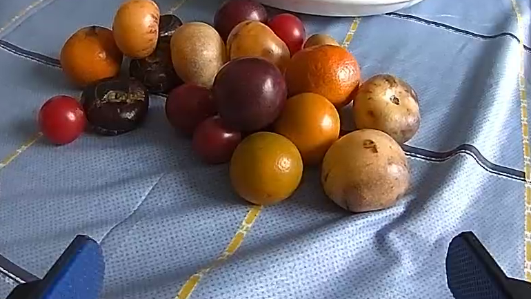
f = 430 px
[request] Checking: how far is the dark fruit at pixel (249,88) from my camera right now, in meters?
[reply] 0.218 meters
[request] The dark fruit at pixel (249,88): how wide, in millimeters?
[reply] 38 millimeters
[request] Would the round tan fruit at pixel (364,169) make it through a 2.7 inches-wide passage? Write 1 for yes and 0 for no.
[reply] 1
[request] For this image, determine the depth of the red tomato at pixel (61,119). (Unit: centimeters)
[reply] 23.3 centimeters
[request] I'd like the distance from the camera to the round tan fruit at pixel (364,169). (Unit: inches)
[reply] 8.0 inches
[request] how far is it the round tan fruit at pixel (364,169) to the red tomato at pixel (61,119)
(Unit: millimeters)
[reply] 177 millimeters
